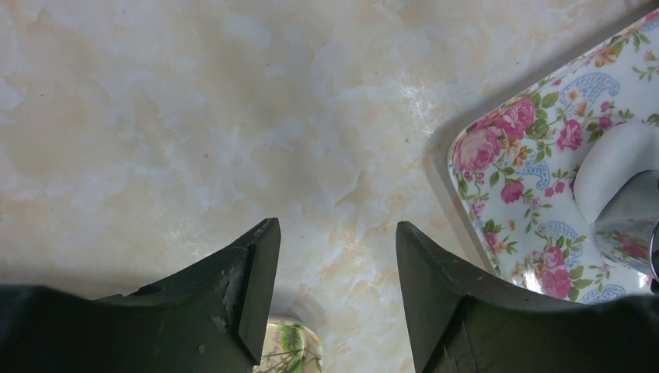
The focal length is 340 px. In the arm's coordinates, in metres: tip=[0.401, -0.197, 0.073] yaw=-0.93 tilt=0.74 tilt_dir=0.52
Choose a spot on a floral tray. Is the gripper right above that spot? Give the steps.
Floral tray: pixel (517, 151)
Where the gripper would land: (324, 206)
Error right in the image ~ 0.122 m
Error up in the image ~ 0.033 m
Image right, in the arm's axes = (cos(yaw), sin(yaw)) = (cos(-0.93), sin(-0.93)) = (0.598, -0.802)
Image up, in the arm's axes = (-sin(yaw), cos(yaw)) = (0.802, 0.598)
Move = error right * image right + error up * image up = 0.122 * (0.598, -0.802) + 0.033 * (0.802, 0.598) = (0.099, -0.078) m
New position = tip + move = (0.401, -0.197) + (0.099, -0.078) = (0.500, -0.275) m
Length of the move = sqrt(0.099**2 + (-0.078)**2) = 0.126 m
Lined up (within 0.02 m)? 0.126 >= 0.02, so no
